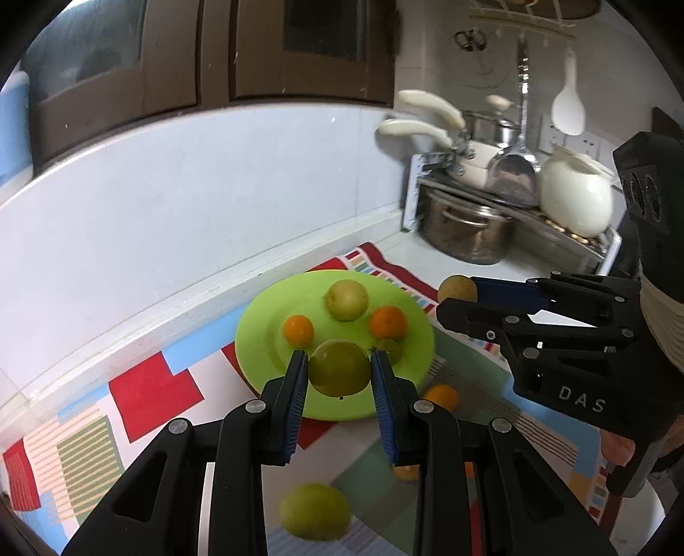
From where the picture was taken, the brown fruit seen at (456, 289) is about 147 mm away.
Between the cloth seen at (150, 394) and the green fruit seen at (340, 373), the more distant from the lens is the cloth.
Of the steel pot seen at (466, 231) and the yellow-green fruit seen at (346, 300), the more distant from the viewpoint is the steel pot.
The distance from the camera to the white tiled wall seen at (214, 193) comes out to 247 mm.
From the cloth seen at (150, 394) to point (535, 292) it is 350 mm.
